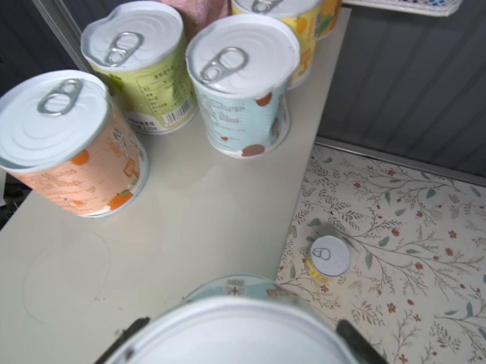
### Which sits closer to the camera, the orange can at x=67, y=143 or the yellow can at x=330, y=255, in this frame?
The orange can is closest.

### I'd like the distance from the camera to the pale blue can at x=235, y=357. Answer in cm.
It's about 6.1 cm away.

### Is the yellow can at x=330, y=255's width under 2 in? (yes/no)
no

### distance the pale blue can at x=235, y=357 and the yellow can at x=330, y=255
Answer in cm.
It comes to 42.1 cm.

